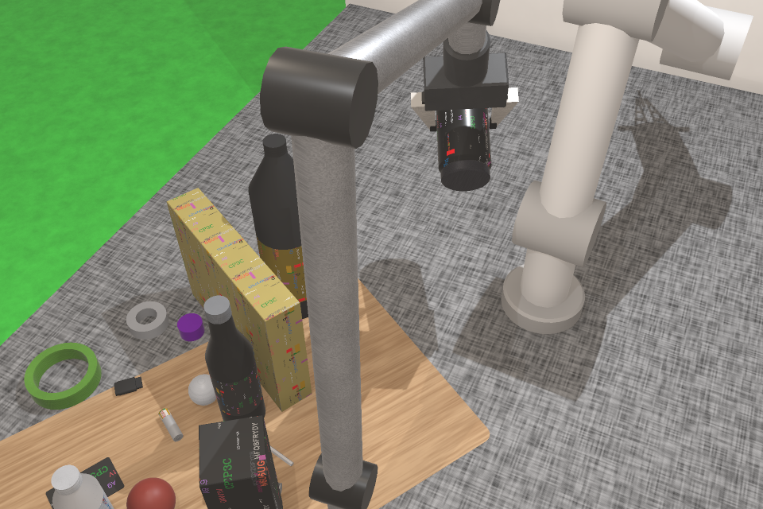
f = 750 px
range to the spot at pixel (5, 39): 329.2 centimeters
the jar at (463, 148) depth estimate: 94.3 centimeters
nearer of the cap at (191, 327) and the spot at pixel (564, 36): the cap at (191, 327)
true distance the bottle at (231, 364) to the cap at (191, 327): 22.8 centimeters
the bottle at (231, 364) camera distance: 91.8 centimeters
